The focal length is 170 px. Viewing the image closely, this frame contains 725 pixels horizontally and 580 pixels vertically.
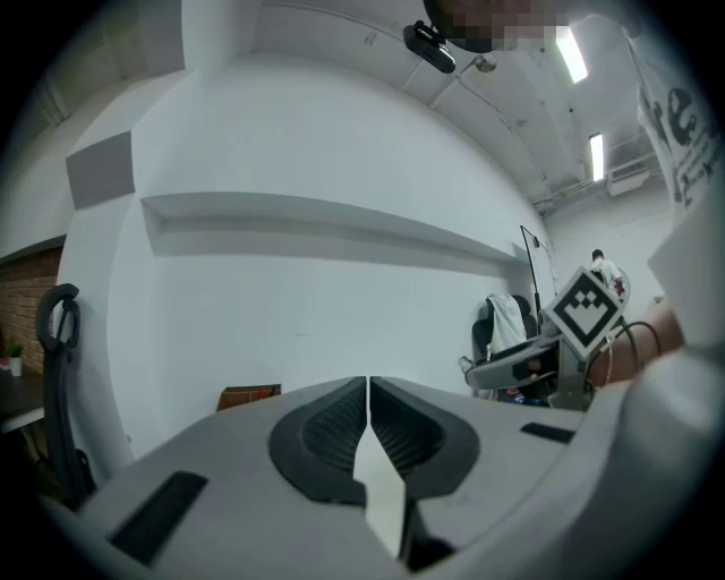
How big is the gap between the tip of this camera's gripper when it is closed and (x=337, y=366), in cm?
56.0

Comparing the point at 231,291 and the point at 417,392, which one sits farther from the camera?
the point at 231,291

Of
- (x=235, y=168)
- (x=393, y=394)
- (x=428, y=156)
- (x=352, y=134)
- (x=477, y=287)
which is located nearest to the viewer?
(x=393, y=394)

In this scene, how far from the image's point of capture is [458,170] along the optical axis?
1.036 meters

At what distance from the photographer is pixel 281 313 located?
0.565 m

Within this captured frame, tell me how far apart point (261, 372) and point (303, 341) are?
18.0cm

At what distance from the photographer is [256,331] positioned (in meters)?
0.518

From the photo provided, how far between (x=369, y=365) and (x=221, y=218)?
0.826 meters

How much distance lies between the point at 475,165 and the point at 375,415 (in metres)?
2.046

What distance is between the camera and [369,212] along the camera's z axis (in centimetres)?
62.5

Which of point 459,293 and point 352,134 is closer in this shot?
point 352,134

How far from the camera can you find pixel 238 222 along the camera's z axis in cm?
54.8

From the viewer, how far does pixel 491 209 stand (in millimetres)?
1143

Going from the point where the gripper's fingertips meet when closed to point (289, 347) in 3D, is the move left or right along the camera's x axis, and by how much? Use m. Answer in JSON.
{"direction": "left", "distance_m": 0.268}

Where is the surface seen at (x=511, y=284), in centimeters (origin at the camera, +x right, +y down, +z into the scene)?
(148.3, -4.6, 140.9)

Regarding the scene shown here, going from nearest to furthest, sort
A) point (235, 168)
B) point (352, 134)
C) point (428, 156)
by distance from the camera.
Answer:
point (235, 168) < point (352, 134) < point (428, 156)

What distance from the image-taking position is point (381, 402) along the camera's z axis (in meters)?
0.090

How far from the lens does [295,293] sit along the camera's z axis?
59.8cm

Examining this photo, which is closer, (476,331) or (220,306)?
(220,306)

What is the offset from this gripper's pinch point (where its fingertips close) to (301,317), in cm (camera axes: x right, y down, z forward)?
(-23.2, 4.9, 48.2)

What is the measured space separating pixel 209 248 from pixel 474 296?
1.448 m

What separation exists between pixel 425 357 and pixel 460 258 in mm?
706

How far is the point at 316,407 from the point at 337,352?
58.5 cm

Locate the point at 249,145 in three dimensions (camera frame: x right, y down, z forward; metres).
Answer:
(-0.421, -0.531, 0.446)

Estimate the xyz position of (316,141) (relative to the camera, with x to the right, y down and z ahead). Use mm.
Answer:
(-197, -618, 565)

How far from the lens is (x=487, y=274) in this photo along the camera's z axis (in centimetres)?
119.8

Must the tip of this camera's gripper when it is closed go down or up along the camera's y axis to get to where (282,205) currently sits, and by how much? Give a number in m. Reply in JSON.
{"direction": "up", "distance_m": 0.345}
